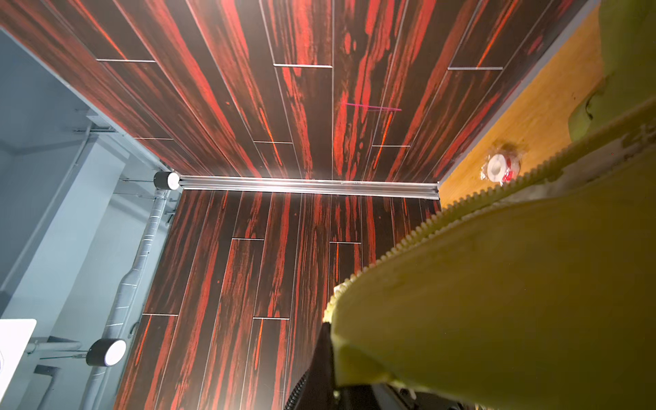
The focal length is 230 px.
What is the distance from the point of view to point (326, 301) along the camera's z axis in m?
0.72

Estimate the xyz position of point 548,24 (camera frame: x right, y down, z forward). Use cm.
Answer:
(35.2, -27.7, 37.8)

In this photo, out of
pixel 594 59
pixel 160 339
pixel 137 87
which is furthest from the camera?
pixel 160 339

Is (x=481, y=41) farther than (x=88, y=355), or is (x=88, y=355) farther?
(x=88, y=355)

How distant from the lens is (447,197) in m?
0.74

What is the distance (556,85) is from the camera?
0.38 m

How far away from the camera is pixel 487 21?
0.37 m

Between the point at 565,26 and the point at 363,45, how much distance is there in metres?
0.33

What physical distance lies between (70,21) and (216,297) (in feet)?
2.15

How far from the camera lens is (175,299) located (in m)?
0.71

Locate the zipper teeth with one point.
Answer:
(461,204)

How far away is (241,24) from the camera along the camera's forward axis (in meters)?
0.38

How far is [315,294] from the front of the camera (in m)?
0.73

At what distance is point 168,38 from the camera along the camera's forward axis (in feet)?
1.32

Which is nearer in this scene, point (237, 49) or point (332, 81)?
point (237, 49)

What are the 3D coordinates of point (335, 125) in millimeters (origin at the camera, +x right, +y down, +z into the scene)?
(2, -184, 582)

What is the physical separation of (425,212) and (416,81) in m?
0.49

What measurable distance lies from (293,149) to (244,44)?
0.30m
